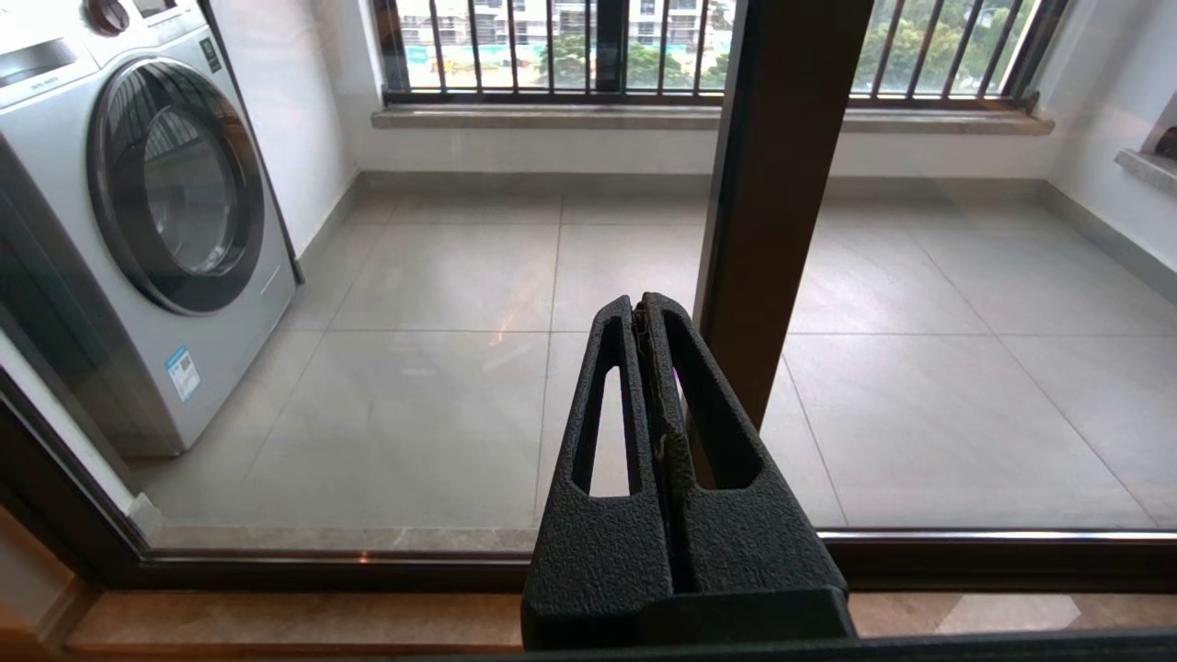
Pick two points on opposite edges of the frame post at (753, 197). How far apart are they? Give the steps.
Actual span ≈ 10.3 cm
Endpoints: (711, 187), (817, 214)
Span in the image = √((817 - 711)² + (214 - 187)²) = 109 px
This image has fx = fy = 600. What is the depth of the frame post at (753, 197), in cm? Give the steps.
Distance = focal length × actual span / span in the image = 600 × 10.3 / 109 = 56.7 cm
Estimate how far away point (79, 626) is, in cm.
97.9
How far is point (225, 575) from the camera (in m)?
1.041
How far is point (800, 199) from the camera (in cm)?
54.8
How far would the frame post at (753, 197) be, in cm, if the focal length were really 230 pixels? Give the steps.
Distance = focal length × actual span / span in the image = 230 × 10.3 / 109 = 21.7 cm
